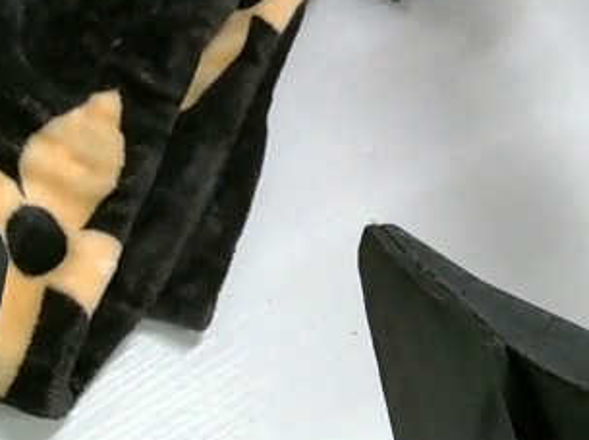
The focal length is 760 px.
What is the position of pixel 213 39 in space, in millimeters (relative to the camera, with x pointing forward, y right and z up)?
(379, -41, 92)

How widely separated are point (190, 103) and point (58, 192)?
0.293 ft

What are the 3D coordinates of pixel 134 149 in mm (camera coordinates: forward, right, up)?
(332, -72, 32)

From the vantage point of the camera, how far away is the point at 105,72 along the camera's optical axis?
0.341 meters

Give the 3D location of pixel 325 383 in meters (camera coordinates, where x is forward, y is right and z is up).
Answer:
(0.373, 0.014, -0.077)

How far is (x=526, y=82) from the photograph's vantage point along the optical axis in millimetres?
541

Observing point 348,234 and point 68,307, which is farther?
point 348,234

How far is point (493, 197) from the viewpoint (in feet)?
1.571

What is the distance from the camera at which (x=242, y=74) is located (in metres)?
0.377

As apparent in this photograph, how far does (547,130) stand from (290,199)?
21.9 cm

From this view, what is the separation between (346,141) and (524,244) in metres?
0.127

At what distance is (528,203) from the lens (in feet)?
1.608

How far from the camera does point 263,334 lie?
367 mm

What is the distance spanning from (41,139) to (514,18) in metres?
0.387

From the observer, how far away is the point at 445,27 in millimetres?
524

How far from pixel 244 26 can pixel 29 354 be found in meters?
0.198

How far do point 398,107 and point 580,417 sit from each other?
41.4cm

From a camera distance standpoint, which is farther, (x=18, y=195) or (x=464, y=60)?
(x=464, y=60)

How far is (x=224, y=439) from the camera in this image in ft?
1.111

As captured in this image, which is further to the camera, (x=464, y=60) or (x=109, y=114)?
(x=464, y=60)

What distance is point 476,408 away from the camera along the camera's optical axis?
9.3cm
